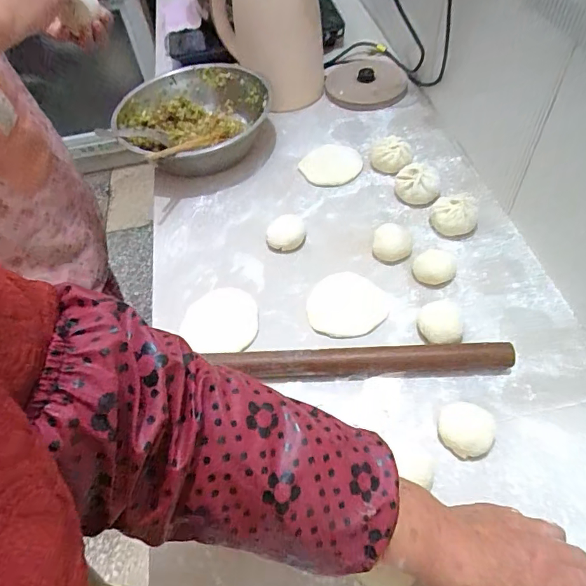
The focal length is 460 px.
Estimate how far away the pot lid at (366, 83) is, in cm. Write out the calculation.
Opposite edges: (325, 91), (407, 77)
Physical size ~ 16.3 cm
Size in the image = sqrt((407 - 325)**2 + (91 - 77)**2) = 83 px
Distance = focal length * physical size / size in the image = 460 * 16.3 / 83 = 90.3 cm
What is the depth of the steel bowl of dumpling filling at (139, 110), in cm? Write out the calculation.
Opposite edges: (63, 138), (255, 138)
Physical size ~ 33.9 cm
Size in the image = 255 - 63 = 192 px
Distance = focal length * physical size / size in the image = 460 * 33.9 / 192 = 81.2 cm
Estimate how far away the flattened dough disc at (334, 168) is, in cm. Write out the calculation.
Opposite edges: (298, 165), (363, 165)
Physical size ~ 10.9 cm
Size in the image = 363 - 298 = 65 px
Distance = focal length * physical size / size in the image = 460 * 10.9 / 65 = 77.1 cm
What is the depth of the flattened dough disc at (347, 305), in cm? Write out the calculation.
Opposite edges: (305, 307), (388, 307)
Physical size ~ 10.8 cm
Size in the image = 388 - 305 = 83 px
Distance = focal length * physical size / size in the image = 460 * 10.8 / 83 = 59.9 cm
